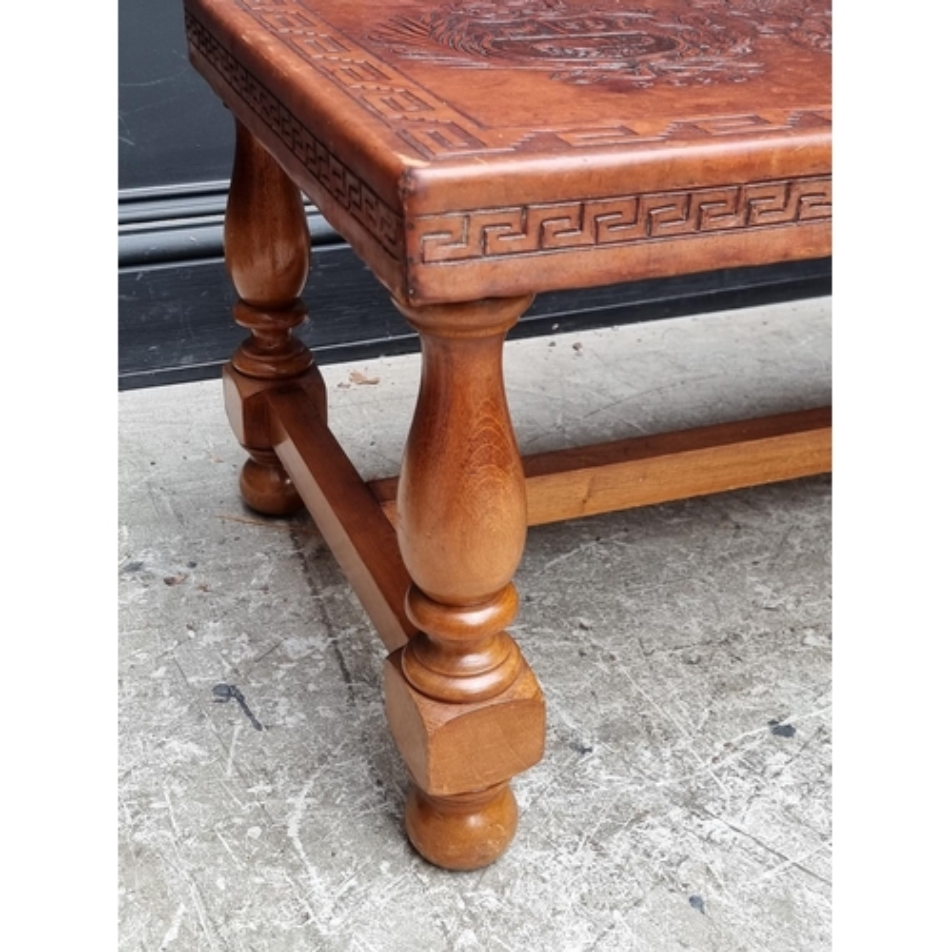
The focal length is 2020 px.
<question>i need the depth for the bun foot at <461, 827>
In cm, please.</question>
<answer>approx. 130.7 cm</answer>
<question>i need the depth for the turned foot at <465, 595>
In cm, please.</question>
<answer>approx. 123.4 cm</answer>
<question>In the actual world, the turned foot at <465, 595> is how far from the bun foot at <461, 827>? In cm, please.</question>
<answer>approx. 17.1 cm</answer>
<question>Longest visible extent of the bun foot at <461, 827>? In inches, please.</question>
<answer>approx. 2.8 in</answer>
